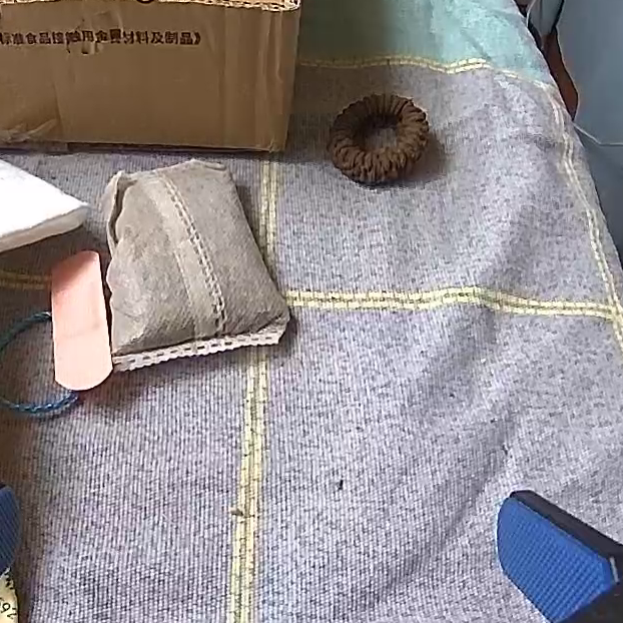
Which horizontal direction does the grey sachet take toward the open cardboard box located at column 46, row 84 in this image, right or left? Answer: Left.
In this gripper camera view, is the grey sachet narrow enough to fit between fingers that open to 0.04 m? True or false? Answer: False.
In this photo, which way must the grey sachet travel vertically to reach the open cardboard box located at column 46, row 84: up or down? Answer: Up.
